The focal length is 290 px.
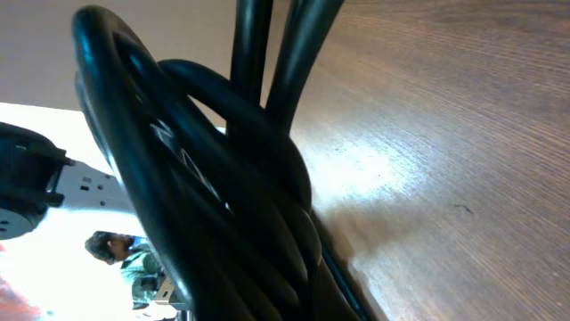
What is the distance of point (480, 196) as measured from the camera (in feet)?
0.767

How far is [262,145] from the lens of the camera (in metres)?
0.084

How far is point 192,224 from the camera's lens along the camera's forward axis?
6.3 cm

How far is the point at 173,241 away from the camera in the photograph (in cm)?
5.9

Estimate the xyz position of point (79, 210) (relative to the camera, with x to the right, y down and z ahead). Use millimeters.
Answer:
(-201, 51, 284)

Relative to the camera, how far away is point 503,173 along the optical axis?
21.8cm

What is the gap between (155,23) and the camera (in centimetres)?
79.3

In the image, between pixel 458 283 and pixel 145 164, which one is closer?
pixel 145 164

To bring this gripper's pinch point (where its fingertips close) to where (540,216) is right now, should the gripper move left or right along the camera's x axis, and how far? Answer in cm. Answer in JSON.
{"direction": "right", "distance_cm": 17.6}

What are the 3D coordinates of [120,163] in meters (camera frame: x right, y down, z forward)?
(-0.035, 0.001, 0.061)

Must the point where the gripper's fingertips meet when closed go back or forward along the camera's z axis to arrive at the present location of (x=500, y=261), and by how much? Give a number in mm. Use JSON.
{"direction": "forward", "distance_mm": 122}

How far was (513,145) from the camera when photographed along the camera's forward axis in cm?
21.3

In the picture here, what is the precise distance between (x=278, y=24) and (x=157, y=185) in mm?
728

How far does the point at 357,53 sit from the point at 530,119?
238 mm

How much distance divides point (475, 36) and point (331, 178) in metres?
0.256

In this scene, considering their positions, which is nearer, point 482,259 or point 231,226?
point 231,226

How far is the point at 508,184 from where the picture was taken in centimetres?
21.4

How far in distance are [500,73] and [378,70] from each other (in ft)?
0.488

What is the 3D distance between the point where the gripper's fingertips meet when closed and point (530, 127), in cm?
21.5

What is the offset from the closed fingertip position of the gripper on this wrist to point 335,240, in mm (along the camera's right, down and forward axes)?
(78, 84, 330)

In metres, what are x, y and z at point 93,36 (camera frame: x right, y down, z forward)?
(-0.044, -0.029, 0.067)

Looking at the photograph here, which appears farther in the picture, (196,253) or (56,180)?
(56,180)

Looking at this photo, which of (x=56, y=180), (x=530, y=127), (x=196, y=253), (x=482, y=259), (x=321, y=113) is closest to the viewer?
(x=196, y=253)

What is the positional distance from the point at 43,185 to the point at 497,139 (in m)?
0.404

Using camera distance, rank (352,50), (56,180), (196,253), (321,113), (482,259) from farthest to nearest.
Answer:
(321,113), (352,50), (56,180), (482,259), (196,253)

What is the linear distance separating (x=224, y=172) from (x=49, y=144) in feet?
1.069

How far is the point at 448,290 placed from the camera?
255 mm
